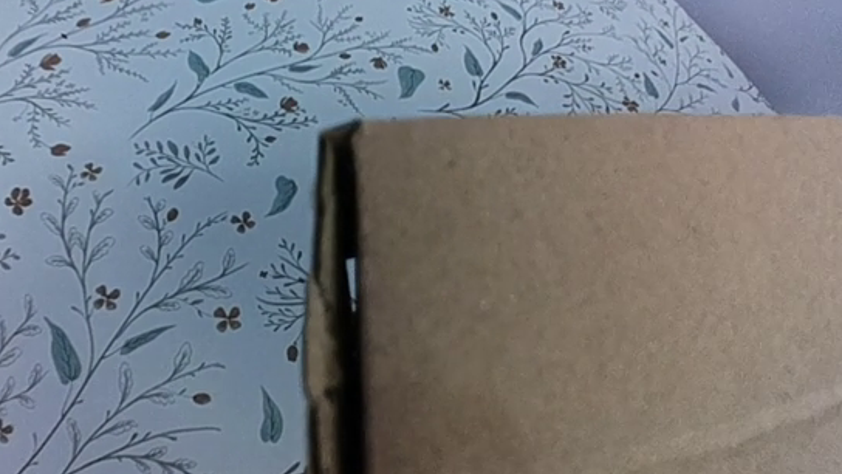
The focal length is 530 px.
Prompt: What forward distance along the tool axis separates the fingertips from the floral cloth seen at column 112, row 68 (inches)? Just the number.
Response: 9.8

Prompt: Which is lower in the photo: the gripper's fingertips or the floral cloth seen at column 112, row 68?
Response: the gripper's fingertips

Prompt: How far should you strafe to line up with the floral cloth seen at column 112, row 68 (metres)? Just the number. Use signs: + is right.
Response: -0.163

